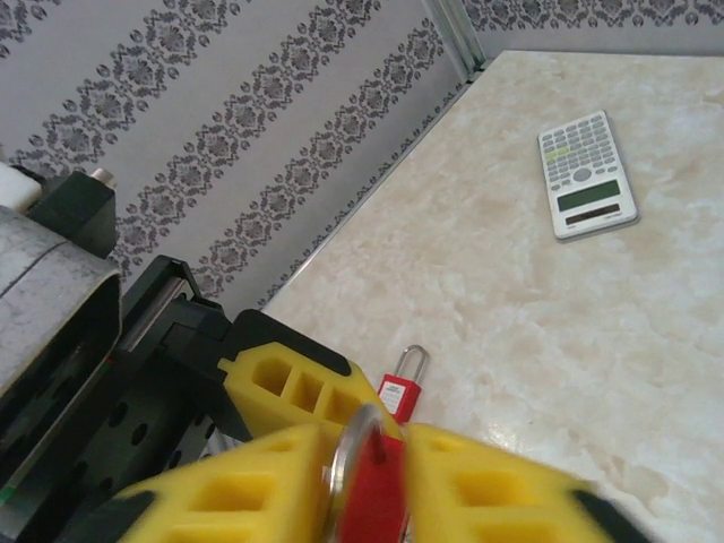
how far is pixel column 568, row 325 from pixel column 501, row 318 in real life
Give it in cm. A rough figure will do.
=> Estimated: 7 centimeters.
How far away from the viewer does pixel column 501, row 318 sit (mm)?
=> Its depth is about 463 millimeters.
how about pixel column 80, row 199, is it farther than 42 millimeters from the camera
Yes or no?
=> Yes
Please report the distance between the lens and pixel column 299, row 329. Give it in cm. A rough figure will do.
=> Estimated at 64 centimeters.
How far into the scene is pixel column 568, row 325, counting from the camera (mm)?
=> I'd estimate 418 millimeters.
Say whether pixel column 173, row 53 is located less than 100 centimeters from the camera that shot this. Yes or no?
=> Yes
